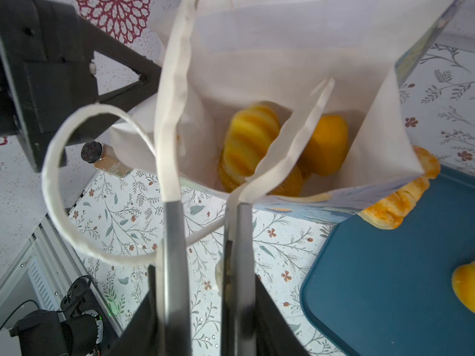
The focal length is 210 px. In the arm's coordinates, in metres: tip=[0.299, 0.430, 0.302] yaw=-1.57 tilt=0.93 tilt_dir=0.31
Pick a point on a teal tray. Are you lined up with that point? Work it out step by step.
Teal tray: pixel (394, 291)
Spot straight below the gripper: (206, 284)
Error right in the image ≈ 0.150 m
Error up in the image ≈ -0.027 m
Image right, in the arm's axes = (cos(yaw), sin(yaw)) = (cos(-1.57), sin(-1.57)) = (0.001, -1.000)
Image up, in the arm's axes = (-sin(yaw), cos(yaw)) = (1.000, 0.001)
Move = error right * image right + error up * image up = 0.150 * (0.001, -1.000) + (-0.027) * (1.000, 0.001) = (-0.027, -0.150) m
New position = tip + move = (0.299, 0.430) + (-0.027, -0.150) = (0.272, 0.280) m
Length of the move = sqrt((-0.027)^2 + (-0.150)^2) = 0.152 m
Lined up (within 0.02 m)? 0.152 >= 0.02, so no
